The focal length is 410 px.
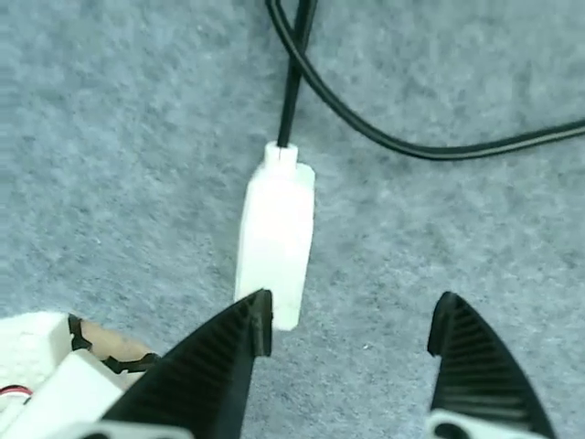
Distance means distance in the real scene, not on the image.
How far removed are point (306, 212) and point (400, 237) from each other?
0.041 metres

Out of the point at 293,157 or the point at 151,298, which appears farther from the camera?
the point at 151,298

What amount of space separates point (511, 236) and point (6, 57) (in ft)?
0.583

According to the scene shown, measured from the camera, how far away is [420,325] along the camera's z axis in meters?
0.164

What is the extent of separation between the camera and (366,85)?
0.402 feet

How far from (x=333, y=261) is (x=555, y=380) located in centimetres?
10.5

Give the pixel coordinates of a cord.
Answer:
[475,147]

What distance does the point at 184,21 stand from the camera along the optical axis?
12.2cm

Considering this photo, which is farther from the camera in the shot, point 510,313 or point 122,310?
point 122,310

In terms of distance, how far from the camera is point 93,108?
13.9 cm

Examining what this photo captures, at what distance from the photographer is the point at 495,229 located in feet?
0.457

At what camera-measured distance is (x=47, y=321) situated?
0.183 meters

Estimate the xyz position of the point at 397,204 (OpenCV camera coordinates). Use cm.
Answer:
(3.2, -0.5, 14.0)

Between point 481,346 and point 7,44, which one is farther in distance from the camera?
point 7,44

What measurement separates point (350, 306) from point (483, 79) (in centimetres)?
9.4

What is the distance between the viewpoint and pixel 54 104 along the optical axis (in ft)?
0.460

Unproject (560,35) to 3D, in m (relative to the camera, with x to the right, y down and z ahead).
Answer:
(0.069, -0.049, 0.110)

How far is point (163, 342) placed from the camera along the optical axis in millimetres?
192
